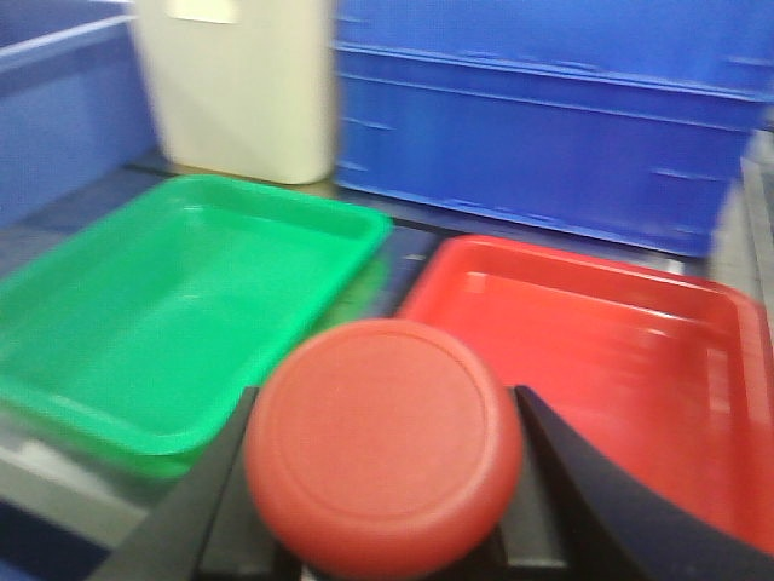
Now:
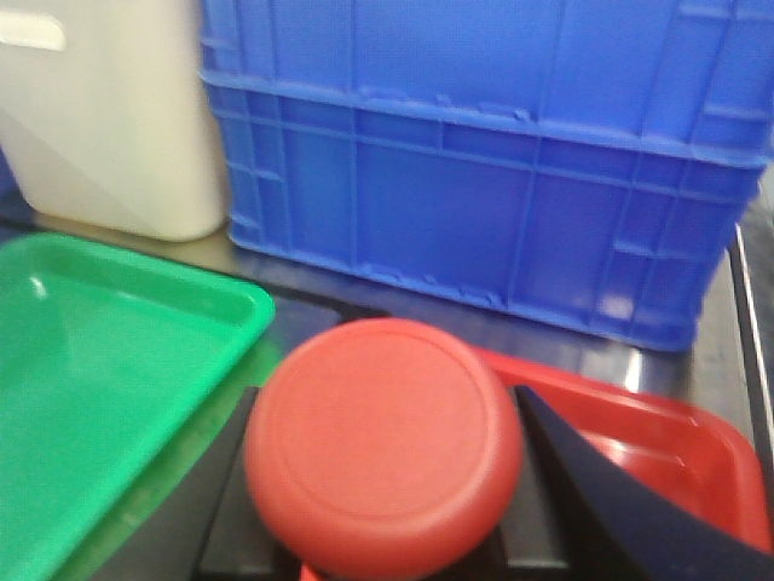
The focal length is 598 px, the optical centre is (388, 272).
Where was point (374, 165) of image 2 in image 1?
[466, 112]
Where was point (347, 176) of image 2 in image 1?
[443, 122]
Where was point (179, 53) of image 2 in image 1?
[316, 27]
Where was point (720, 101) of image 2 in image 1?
[739, 51]
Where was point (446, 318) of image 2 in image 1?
[519, 236]
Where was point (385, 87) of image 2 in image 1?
[480, 49]
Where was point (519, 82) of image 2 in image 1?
[587, 42]
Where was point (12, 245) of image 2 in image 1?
[175, 177]
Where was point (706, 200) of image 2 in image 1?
[728, 129]
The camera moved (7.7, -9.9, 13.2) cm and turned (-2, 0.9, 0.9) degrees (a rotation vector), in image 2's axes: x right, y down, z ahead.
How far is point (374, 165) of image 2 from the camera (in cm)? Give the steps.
In image 1: (466, 112)
Lens distortion: small
Corrected for the turn = (466, 112) rotated by (2, -0.9, -0.9) degrees = (454, 89)
Disparity in x = 454 − 374 = 80 px
Pixels from centre = 454 − 388 = 66 px
Depth = (focal length × move right − pixels from centre × move ahead) ÷ disparity = (598 × 7.7 − 66 × 13.2) ÷ 80 = (4604.6 − 871.2) ÷ 80 = 3733.4 ÷ 80 = 46.7 cm
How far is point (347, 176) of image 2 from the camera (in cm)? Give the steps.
In image 1: (443, 122)
Lens distortion: small
Corrected for the turn = (443, 122) rotated by (2, -0.9, -0.9) degrees = (431, 99)
Disparity in x = 431 − 347 = 84 px
Pixels from centre = 431 − 388 = 43 px
Depth = (focal length × move right − pixels from centre × move ahead) ÷ disparity = (598 × 7.7 − 43 × 13.2) ÷ 84 = (4604.6 − 567.6) ÷ 84 = 4037 ÷ 84 = 48.1 cm
